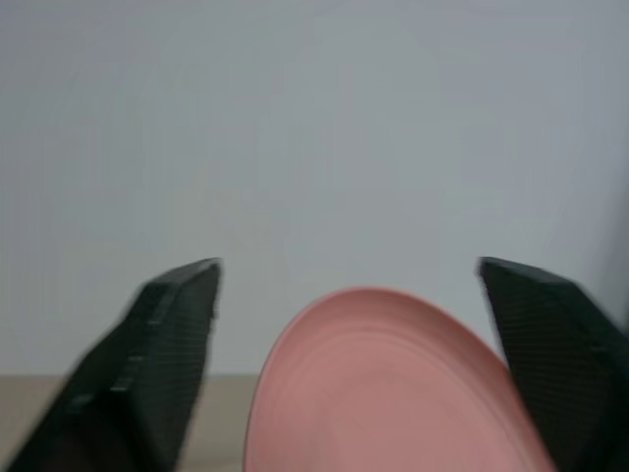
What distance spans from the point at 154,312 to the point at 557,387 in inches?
2.93

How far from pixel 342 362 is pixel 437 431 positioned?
66 millimetres

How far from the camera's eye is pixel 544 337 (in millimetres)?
75

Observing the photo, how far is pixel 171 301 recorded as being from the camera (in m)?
0.070

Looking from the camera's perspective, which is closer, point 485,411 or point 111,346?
point 111,346

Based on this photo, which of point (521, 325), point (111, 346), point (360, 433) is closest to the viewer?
point (111, 346)

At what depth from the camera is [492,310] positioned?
0.099 metres

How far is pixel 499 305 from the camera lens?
0.095 m

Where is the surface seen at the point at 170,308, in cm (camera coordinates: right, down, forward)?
(-2.6, 1.3, 7.0)

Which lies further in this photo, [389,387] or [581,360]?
[389,387]

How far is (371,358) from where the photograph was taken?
0.751 ft

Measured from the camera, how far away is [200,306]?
87mm

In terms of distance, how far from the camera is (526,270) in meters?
0.087

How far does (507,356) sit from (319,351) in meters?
0.134

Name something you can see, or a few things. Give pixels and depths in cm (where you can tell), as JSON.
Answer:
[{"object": "pale wall", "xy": [314, 129]}, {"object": "pink plate", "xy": [383, 393], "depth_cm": 21.8}]

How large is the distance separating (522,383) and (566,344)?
20 millimetres

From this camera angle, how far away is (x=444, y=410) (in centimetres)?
22.8

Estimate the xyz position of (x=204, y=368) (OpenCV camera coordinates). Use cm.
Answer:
(-2.5, 3.0, 8.9)
